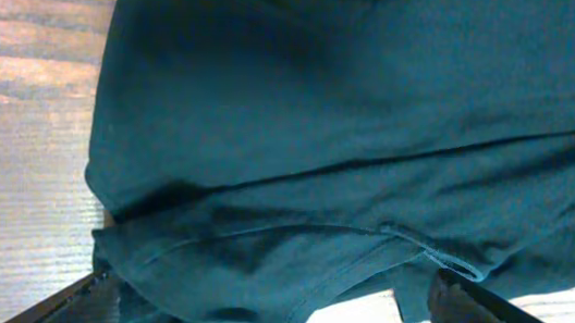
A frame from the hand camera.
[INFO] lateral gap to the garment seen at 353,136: right by 1.9 inches
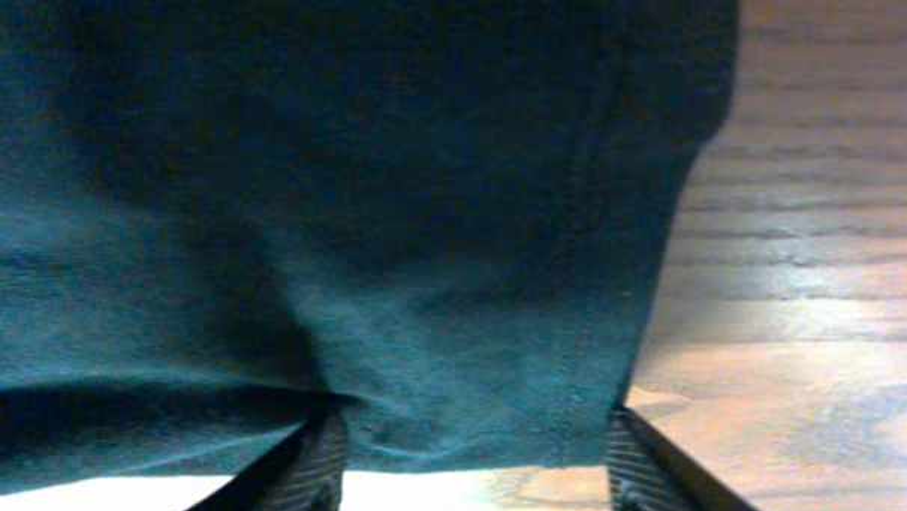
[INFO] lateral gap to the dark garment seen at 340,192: left by 0.7 inches
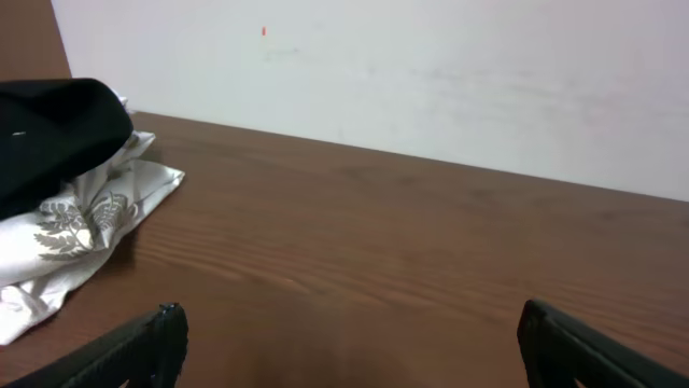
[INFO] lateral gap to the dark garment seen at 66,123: left by 9.1 inches
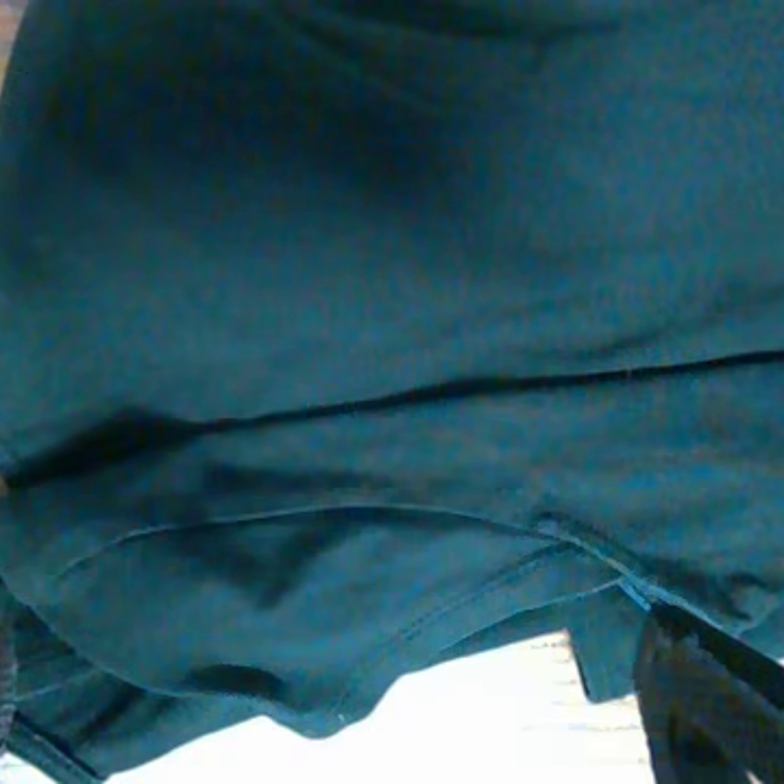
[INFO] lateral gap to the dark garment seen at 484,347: right by 1.9 inches
